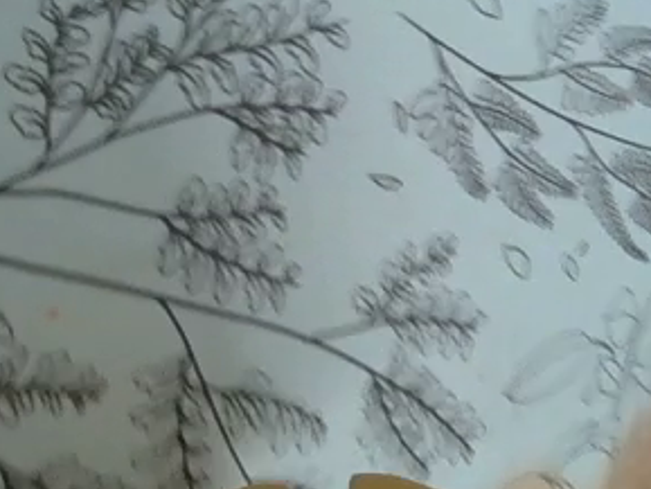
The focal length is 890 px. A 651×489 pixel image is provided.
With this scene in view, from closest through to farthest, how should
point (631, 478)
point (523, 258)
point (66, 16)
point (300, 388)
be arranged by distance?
1. point (66, 16)
2. point (300, 388)
3. point (523, 258)
4. point (631, 478)

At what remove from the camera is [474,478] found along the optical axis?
132 millimetres

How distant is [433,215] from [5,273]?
0.056 meters

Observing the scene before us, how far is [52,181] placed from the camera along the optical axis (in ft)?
0.267

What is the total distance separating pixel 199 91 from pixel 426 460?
63 millimetres

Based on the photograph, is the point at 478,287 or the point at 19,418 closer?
the point at 19,418

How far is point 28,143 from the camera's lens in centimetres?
7.9

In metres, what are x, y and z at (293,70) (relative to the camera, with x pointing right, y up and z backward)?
(-0.003, 0.019, -0.097)

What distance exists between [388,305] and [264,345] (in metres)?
0.019

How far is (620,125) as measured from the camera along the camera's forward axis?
0.139m

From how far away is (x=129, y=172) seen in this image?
0.086 metres

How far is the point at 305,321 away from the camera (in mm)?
105

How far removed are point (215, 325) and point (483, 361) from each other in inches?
1.84

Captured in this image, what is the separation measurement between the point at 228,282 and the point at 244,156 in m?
0.014

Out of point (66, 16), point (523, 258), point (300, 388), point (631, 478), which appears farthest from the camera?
point (631, 478)

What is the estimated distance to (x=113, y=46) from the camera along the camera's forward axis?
0.083 metres

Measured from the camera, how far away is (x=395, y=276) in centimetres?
11.3

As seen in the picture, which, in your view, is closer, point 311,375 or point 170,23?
point 170,23

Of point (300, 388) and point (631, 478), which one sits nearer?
point (300, 388)

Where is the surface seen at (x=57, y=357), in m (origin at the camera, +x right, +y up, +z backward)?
(-0.026, -0.011, -0.086)

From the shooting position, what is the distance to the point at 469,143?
0.117 m

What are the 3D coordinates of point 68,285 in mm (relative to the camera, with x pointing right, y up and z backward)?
(-25, -4, -85)

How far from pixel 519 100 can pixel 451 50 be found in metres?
0.016
